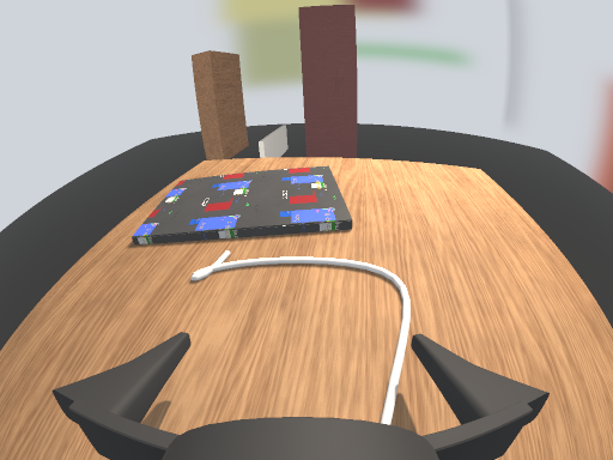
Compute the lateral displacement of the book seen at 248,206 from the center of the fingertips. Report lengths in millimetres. 55 mm left, approximately.
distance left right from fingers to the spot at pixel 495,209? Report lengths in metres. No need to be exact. Something like 0.24 m right.
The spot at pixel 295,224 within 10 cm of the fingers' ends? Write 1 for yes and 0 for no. 0
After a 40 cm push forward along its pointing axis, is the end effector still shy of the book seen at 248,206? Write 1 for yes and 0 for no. 0
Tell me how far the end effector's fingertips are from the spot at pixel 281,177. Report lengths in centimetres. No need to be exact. I estimate 25 cm.
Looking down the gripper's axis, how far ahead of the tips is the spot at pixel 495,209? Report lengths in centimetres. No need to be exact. Around 15 cm forward.
